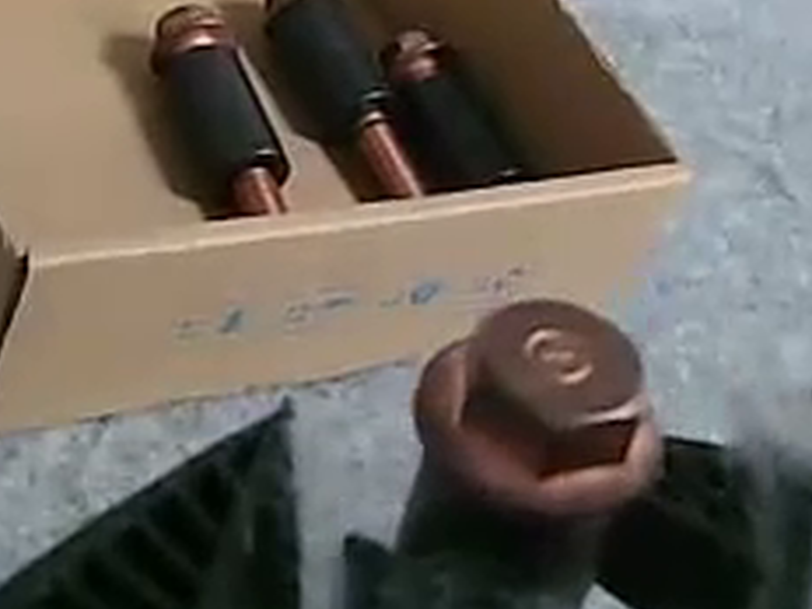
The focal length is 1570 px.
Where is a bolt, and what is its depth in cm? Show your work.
Position in the image: (554, 376)
Opposite edges: (467, 388), (642, 388)
Apparent size = 642 - 467 = 175 px
Real size ≈ 1.4 cm
Depth = focal length · real size / apparent size = 1570 · 1.4 / 175 = 12.6 cm
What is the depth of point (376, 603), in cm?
13.3
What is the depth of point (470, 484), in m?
0.122
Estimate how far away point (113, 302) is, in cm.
26.3
